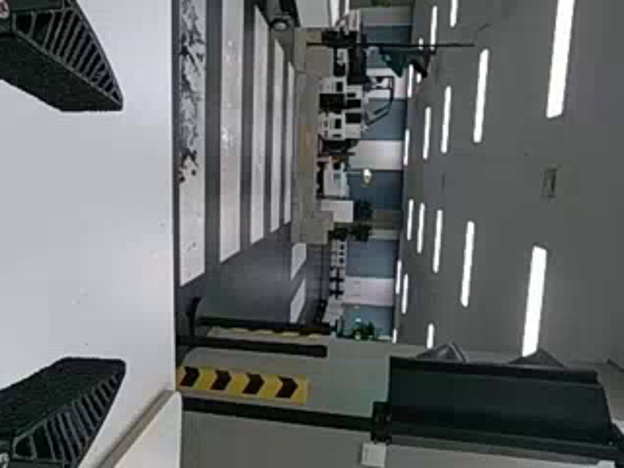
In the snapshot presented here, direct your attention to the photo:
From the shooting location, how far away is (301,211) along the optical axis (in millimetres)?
6924

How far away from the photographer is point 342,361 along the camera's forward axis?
270.1 centimetres

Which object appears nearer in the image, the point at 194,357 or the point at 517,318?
the point at 194,357

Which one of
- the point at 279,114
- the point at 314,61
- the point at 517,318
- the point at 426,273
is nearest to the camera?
the point at 517,318

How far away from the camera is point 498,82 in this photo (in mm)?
5452

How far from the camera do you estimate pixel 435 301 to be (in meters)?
8.377

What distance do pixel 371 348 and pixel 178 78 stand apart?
210.6cm

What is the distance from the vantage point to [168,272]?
61.5cm

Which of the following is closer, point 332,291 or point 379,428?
point 379,428

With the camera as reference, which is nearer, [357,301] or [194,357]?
[194,357]

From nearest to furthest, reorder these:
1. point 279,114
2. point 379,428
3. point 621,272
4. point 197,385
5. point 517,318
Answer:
point 379,428
point 197,385
point 621,272
point 517,318
point 279,114

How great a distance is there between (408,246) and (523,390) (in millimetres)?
10326

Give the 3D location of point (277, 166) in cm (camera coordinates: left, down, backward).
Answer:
(43.6, -84.1, -527.3)

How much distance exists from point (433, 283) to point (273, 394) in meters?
6.780

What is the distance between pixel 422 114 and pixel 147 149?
453.65 inches

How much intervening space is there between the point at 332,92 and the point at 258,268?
18.383 ft

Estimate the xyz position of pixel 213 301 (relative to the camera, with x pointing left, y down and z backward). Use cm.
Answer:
(72.9, 49.5, -307.8)

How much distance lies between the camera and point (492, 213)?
541.6cm

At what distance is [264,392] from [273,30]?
3.890m

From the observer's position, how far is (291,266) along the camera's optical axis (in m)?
6.815

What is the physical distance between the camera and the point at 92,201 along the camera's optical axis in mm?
425

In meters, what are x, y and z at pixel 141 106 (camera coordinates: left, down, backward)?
(0.212, -0.159, -0.509)

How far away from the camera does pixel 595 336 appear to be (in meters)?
3.051
